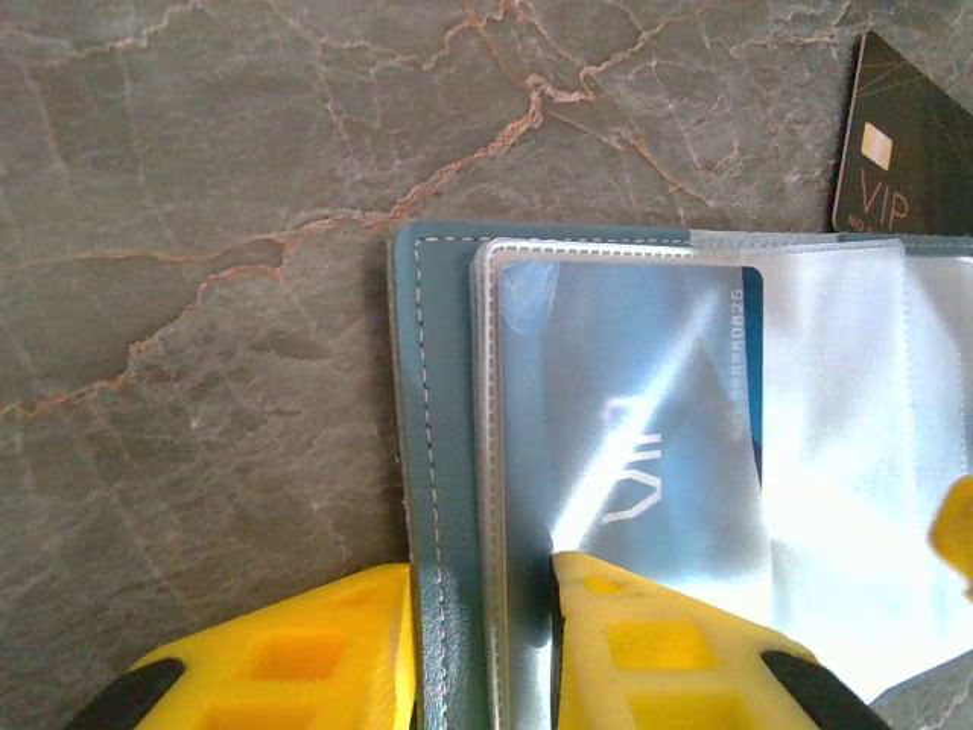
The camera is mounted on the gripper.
What move in the gripper's own frame would carry the fingertips to the black VIP card at pixel (905, 137) (millimetres)?
=> 106 mm right, 59 mm up and 94 mm forward in the hand's frame.
Tell me the gap between the fingertips and the blue credit card at pixel (640, 411). I need it in millimetres.
=> roughly 38 mm
What's the distance between the gripper's fingertips and the teal card holder at pixel (441, 457) (millimetres)?
=> Roughly 23 mm.
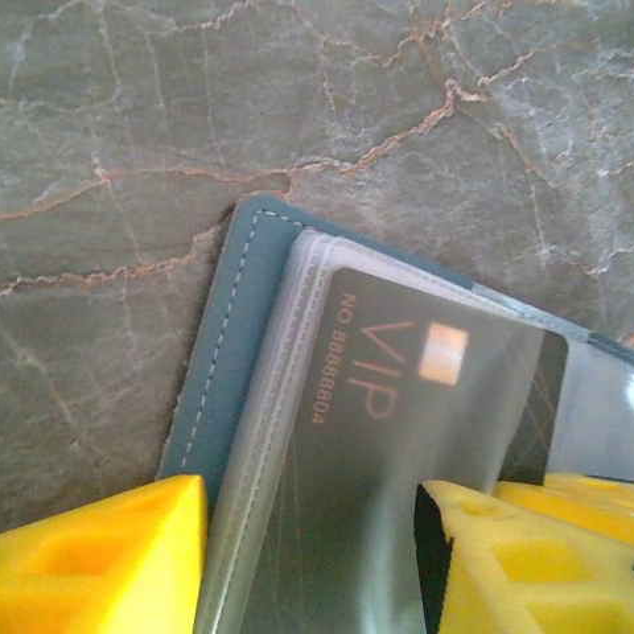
What move in the gripper's own frame would carry the fingertips to the holder at pixel (221, 357) (millimetres)?
=> 18 mm left, 22 mm up and 16 mm forward in the hand's frame.
Tell me the gap between the fingertips and the dark VIP card at pixel (419, 396). I need it in millimetres.
=> roughly 31 mm
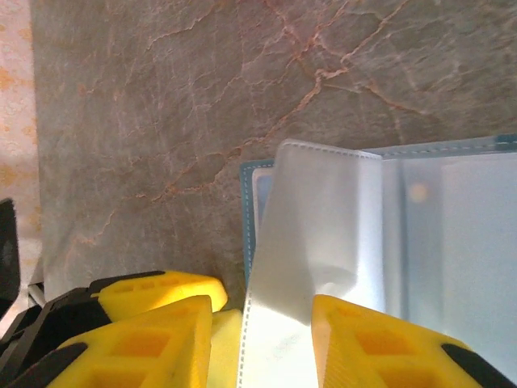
Tell me the gap between the fingertips and the holder at pixel (249, 210). I need it in millimetres.
=> roughly 72 mm
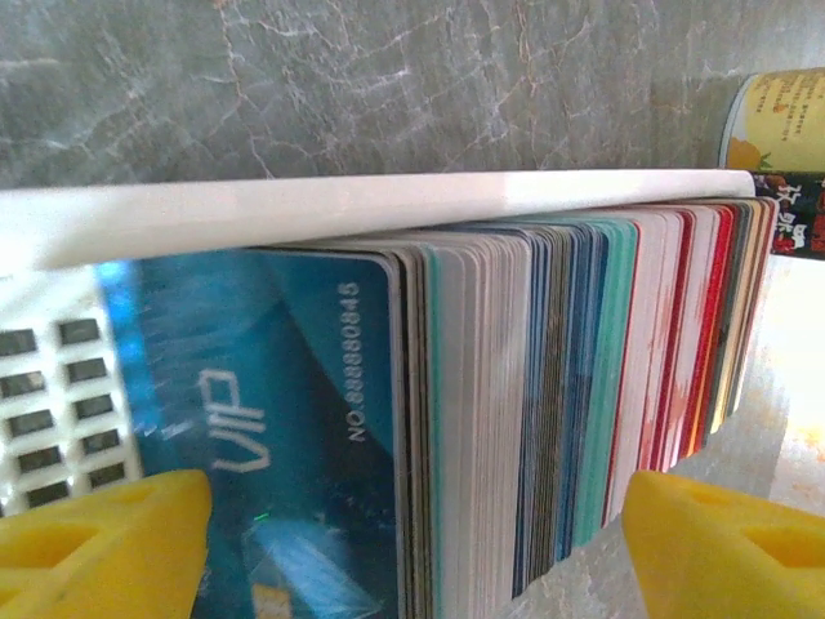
Tell me the gap between the fingertips and the credit cards at pixel (516, 413). I need it in millimetres.
=> roughly 24 mm
